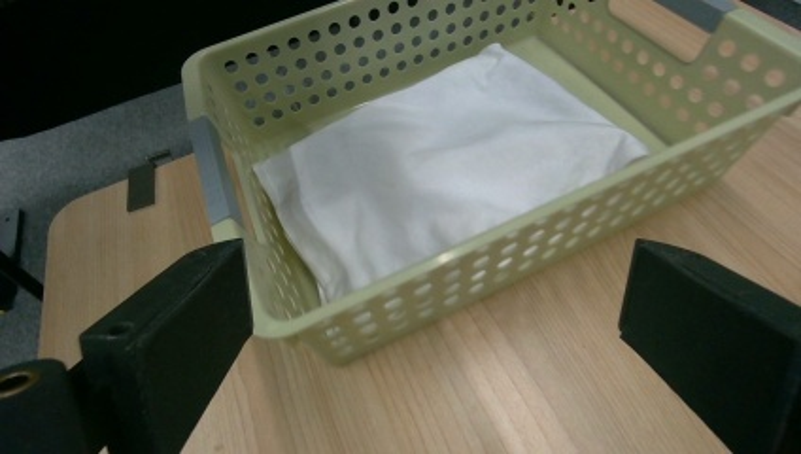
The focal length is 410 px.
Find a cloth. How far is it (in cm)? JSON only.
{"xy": [477, 144], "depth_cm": 26.7}
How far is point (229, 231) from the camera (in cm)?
17.9
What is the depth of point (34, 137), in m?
1.38
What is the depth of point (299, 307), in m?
0.23
